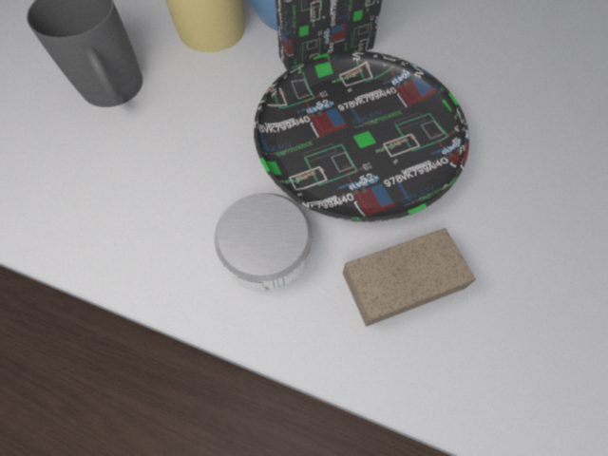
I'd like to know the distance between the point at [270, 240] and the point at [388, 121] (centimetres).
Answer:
20.0 centimetres
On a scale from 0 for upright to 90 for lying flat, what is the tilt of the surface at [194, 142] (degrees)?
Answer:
90 deg
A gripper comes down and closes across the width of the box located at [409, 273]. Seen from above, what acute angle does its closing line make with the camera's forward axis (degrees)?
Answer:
20 deg
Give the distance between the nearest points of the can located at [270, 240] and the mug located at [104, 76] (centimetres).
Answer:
16.9 centimetres
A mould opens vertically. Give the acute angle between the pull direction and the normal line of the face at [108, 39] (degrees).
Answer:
89 deg
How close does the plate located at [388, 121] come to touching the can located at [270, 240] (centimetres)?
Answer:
0.6 centimetres
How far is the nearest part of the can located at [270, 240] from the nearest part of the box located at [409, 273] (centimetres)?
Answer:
3.2 centimetres
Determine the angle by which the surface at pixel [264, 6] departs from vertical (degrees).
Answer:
11 deg
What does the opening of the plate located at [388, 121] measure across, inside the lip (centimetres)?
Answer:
21.3 centimetres
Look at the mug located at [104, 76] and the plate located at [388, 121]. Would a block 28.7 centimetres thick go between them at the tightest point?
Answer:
No
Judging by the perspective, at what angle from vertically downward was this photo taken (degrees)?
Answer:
26 deg
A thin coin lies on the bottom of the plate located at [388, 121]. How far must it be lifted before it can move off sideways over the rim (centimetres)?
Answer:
1.7 centimetres
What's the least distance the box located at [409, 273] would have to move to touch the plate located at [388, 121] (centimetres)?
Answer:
2.5 centimetres
